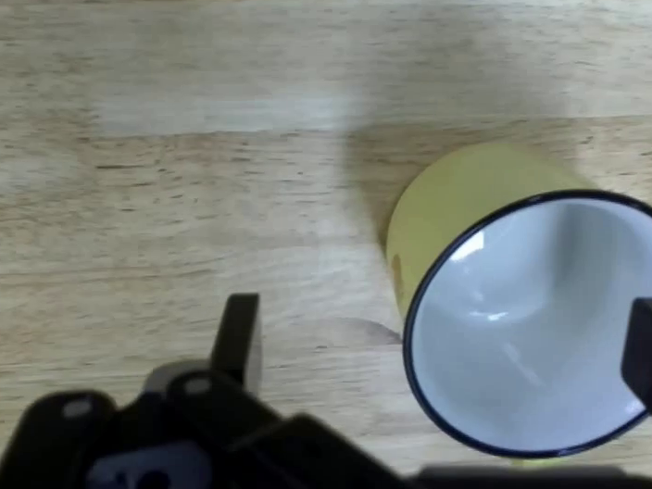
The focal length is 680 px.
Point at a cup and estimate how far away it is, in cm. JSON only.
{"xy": [527, 253], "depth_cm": 29.1}
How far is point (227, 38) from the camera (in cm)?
25.8
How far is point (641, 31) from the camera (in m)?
0.26
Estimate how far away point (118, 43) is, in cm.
25.7
